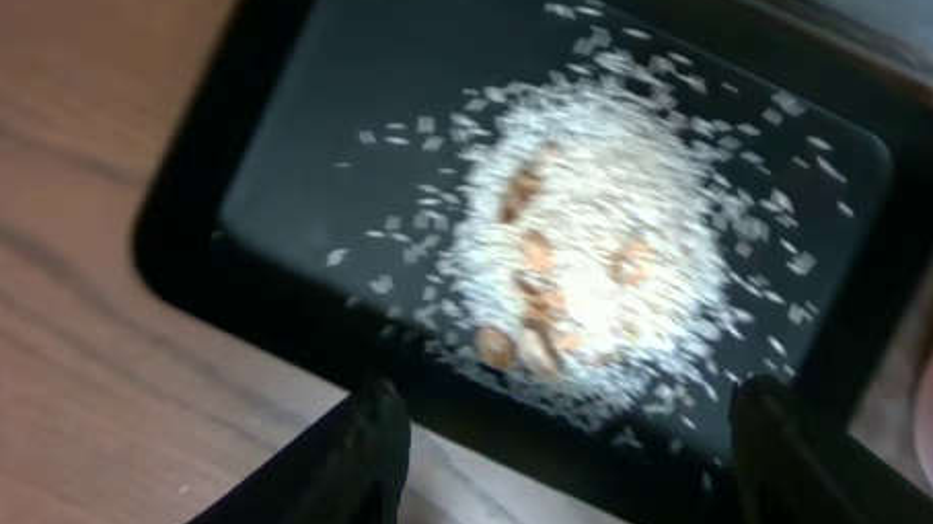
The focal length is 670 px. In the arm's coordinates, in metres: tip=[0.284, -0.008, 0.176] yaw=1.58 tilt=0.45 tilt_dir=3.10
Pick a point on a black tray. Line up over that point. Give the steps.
Black tray: pixel (253, 206)
Going straight down, the gripper lands at: (548, 256)
Gap right in the picture ≈ -0.124 m
Gap up in the picture ≈ 0.020 m
Picture right, in the arm's axes = (cos(yaw), sin(yaw)) = (cos(1.58), sin(1.58)) = (-0.009, 1.000)
Picture up, in the arm's axes = (-sin(yaw), cos(yaw)) = (-1.000, -0.009)
Move = gap right × picture right + gap up × picture up = -0.124 × (-0.009, 1.000) + 0.020 × (-1.000, -0.009) = (-0.019, -0.124) m
New position = tip + move = (0.284, -0.008) + (-0.019, -0.124) = (0.265, -0.132) m
Distance to move = √((-0.019)² + (-0.124)²) = 0.125 m
Lined up before moving (within 0.02 m)? 0.125 ≥ 0.02, so no
